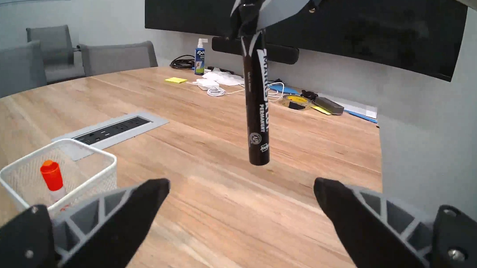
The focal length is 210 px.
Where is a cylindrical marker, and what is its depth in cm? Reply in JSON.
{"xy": [252, 44], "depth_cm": 14.8}
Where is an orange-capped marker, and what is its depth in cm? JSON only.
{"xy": [49, 169], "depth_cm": 16.8}
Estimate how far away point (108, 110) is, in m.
0.580
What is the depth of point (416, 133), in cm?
92.7
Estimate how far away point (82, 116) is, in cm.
52.4
